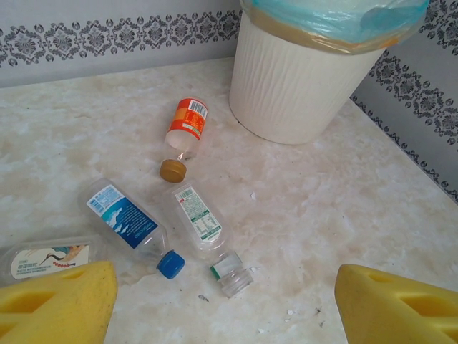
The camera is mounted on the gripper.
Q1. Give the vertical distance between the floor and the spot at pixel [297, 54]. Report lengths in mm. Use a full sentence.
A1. The spot at pixel [297, 54] is 189 millimeters above the floor.

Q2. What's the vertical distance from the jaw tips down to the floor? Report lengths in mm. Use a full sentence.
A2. The tool tip's height over the floor is 295 millimeters.

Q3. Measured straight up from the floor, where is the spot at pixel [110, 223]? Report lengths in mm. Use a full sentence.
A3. Measured up from the floor, the spot at pixel [110, 223] is at 54 millimeters.

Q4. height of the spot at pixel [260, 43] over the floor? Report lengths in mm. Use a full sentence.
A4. Relative to the floor, the height of the spot at pixel [260, 43] is 176 millimeters.

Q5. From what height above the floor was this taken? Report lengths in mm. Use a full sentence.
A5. The lens's height over the floor is 390 millimeters.

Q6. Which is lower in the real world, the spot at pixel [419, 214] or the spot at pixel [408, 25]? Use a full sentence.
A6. The one that's lower is the spot at pixel [419, 214].

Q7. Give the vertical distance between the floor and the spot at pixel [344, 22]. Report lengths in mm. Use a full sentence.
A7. Measured up from the floor, the spot at pixel [344, 22] is at 249 millimeters.

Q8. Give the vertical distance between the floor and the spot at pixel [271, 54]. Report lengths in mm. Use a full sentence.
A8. Measured up from the floor, the spot at pixel [271, 54] is at 170 millimeters.

